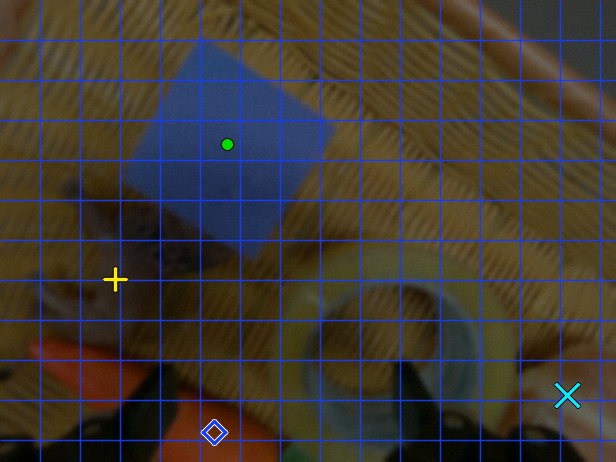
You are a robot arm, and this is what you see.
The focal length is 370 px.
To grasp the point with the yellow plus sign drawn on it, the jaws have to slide left.
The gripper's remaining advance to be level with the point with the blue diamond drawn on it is 1.9 centimeters.
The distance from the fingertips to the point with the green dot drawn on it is 9.8 centimeters.
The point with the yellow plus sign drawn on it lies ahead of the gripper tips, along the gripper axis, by 1.6 centimeters.
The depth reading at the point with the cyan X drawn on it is 18.1 centimeters.
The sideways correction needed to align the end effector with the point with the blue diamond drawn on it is 3.8 centimeters to the left.
